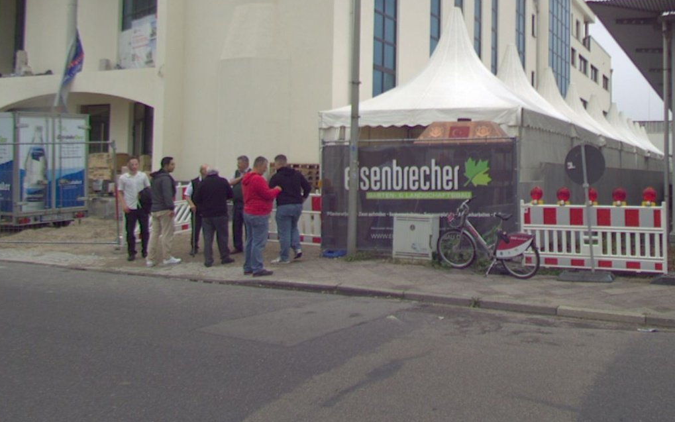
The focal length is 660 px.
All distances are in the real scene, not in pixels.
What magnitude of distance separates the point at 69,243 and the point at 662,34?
1324cm

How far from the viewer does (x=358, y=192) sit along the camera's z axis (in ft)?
37.2

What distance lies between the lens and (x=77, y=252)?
13561 mm

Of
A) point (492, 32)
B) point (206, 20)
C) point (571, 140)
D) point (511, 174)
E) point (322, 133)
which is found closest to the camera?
point (511, 174)

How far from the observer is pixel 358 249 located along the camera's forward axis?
37.0ft

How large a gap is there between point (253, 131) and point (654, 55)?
11.4 meters

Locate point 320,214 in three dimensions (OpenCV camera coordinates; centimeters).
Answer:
(-26, 6, 1184)

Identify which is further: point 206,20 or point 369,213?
point 206,20

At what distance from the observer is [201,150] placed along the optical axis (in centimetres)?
2094

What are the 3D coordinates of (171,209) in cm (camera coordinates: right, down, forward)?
(-267, -5, 1140)

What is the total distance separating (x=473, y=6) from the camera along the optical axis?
2780 cm

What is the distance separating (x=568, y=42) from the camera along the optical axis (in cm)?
4203

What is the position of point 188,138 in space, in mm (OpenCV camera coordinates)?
(-4511, -2212, 21165)

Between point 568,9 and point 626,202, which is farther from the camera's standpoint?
point 568,9

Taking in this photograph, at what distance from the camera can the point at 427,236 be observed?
413 inches

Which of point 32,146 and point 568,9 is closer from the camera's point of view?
point 32,146

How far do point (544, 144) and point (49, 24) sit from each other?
20086 mm

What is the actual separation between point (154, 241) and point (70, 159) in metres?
5.40

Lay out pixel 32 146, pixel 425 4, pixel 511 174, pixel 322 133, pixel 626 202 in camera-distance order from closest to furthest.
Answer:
1. pixel 511 174
2. pixel 32 146
3. pixel 322 133
4. pixel 425 4
5. pixel 626 202

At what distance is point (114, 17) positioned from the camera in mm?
24873

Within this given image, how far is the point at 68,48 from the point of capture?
23.3 metres

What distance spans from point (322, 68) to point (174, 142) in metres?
5.54

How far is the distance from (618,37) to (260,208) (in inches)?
414
